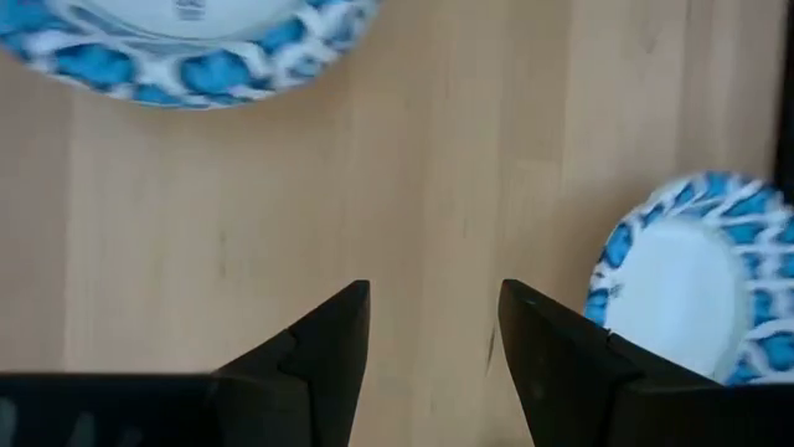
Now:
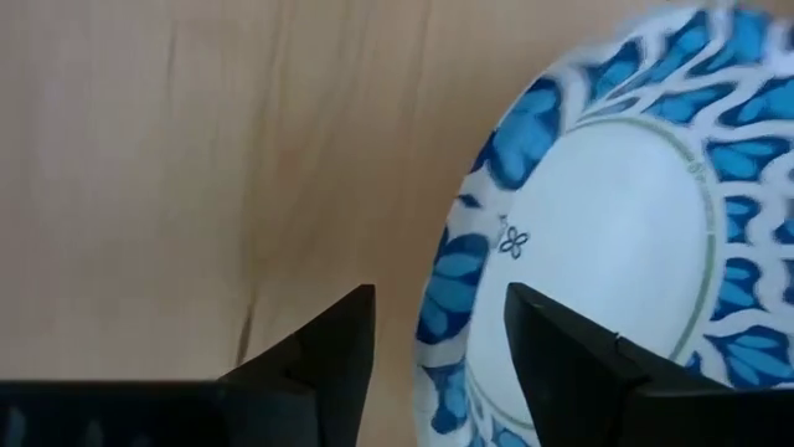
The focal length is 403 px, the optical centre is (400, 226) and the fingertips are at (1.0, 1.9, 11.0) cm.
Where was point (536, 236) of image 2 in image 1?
[628, 286]
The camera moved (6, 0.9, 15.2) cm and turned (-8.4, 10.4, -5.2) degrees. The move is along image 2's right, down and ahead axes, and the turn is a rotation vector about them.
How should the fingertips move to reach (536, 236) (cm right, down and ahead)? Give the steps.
Same point in image 1: (628, 286)
Lens distortion: too large to triangulate
Estimated depth: about 14.0 cm
Right of the camera = (x - centre x) * depth / focal length = (536 - 400) * 14.0 / 403 = 4.7 cm
Down from the camera = (y - centre y) * depth / focal length = (236 - 226) * 14.0 / 403 = 0.3 cm
From the fingertips = (right, down, depth) - fingertips = (4.7, 0.3, 14.0) - (1.0, 1.9, 11.0) = (3.7, -1.6, 3.0) cm
Is that point where the fingertips would close? no
